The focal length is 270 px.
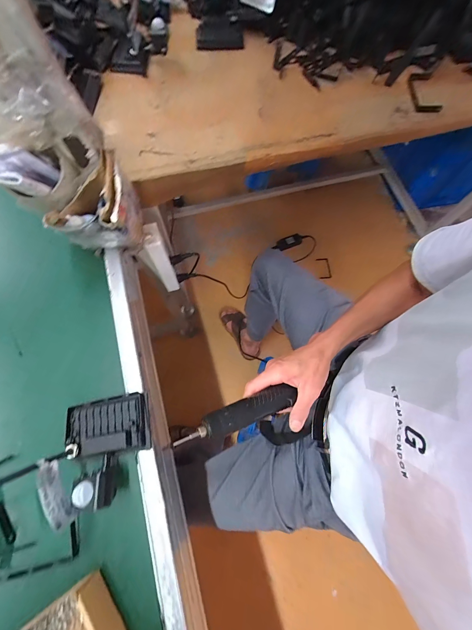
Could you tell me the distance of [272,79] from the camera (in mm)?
581

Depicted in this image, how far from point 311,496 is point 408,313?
0.341 metres

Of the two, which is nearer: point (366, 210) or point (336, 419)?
point (336, 419)

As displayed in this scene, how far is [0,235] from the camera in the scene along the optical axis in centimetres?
69.6

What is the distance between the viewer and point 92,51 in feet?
1.762

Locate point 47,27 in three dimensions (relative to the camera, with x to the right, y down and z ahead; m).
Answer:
(-0.326, -0.496, 0.471)

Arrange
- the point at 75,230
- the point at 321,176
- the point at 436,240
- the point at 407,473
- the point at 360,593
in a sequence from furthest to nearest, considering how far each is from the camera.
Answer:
1. the point at 321,176
2. the point at 360,593
3. the point at 75,230
4. the point at 436,240
5. the point at 407,473

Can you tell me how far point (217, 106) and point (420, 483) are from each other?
682 mm

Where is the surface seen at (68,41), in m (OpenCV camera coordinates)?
(-0.319, -0.519, 0.518)

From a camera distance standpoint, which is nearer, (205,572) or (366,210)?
(205,572)

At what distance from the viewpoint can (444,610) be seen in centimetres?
23.1

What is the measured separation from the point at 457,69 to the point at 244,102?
20.72 inches

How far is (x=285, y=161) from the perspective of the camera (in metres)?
0.566

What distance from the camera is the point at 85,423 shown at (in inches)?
14.41

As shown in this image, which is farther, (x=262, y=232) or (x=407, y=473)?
(x=262, y=232)

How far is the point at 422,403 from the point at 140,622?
407 millimetres

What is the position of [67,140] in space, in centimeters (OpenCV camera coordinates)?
(-20.3, -21.0, 32.8)

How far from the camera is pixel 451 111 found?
59.9 cm

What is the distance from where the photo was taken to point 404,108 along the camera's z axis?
58.7 cm

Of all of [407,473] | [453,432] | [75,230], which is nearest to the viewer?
[453,432]

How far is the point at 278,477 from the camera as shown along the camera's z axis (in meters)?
0.513

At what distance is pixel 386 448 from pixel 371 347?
158mm

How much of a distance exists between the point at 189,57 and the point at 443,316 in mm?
762
